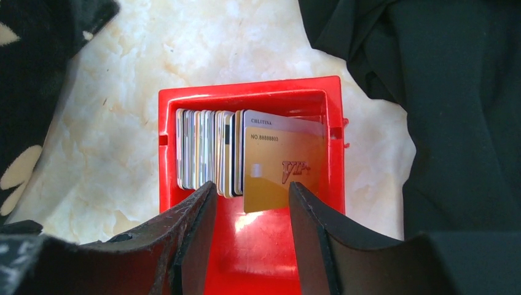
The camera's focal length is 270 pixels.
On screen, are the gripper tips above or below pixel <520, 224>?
above
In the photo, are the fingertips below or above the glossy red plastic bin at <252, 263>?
above
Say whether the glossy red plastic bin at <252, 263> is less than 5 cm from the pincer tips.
no
